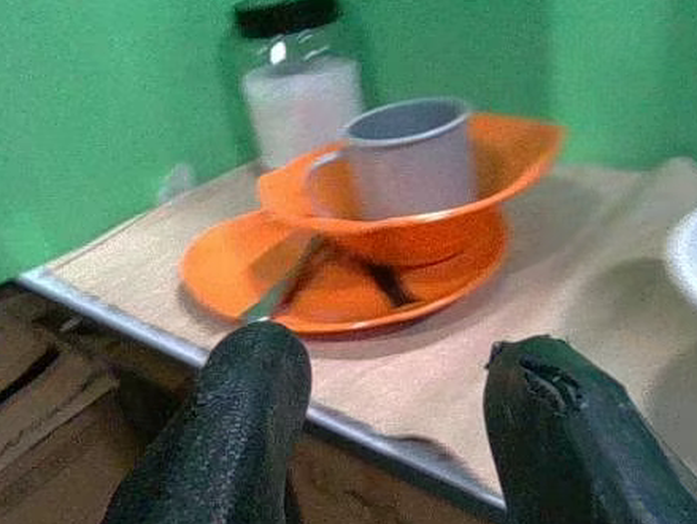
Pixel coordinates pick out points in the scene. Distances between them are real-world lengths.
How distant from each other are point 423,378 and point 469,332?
0.042 metres

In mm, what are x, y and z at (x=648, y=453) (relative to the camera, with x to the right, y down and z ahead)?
(30, 19, 65)

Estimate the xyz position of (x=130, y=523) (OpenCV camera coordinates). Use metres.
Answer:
(-0.020, 0.024, 0.059)

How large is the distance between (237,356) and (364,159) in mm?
313

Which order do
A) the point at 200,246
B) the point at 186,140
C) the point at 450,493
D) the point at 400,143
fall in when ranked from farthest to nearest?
the point at 186,140
the point at 200,246
the point at 400,143
the point at 450,493

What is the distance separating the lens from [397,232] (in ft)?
1.150

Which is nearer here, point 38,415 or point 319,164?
point 319,164

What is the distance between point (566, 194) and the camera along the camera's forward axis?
0.472 metres

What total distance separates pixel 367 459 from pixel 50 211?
0.379m

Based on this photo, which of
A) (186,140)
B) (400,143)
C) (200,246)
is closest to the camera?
(400,143)

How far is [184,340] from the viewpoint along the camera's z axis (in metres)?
0.393

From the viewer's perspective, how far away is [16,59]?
0.505 metres

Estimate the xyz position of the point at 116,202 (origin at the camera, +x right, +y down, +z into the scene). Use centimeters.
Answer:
(-20.3, -5.2, 57.4)

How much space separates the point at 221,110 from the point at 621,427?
1.929 feet

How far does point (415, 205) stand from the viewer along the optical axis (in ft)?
1.278

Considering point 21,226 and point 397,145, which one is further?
point 21,226

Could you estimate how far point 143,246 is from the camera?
532 mm

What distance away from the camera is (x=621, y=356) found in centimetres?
30.8

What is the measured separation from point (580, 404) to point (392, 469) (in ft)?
0.735

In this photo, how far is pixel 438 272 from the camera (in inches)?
15.67

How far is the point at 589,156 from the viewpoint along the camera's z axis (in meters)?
0.504

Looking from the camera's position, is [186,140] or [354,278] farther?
[186,140]

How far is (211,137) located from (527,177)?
0.347 m
